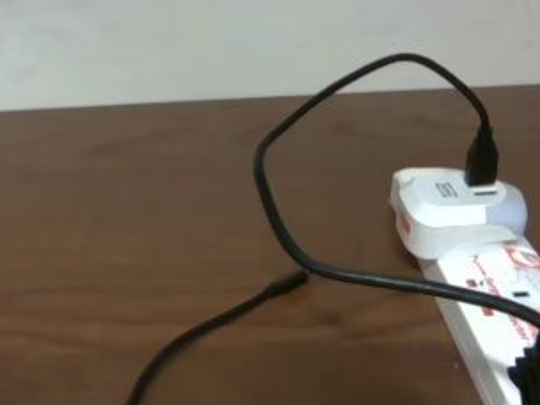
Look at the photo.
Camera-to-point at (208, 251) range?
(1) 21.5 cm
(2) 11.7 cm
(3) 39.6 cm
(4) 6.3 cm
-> 3
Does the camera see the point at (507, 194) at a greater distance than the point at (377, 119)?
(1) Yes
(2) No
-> 2
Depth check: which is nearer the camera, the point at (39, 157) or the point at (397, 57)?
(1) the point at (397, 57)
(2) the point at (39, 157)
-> 2
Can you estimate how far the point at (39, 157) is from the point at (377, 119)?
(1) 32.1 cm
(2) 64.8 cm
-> 1
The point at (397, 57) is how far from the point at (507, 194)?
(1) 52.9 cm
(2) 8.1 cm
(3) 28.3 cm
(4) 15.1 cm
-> 3
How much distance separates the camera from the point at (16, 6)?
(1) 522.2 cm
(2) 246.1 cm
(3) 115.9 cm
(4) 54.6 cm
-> 4
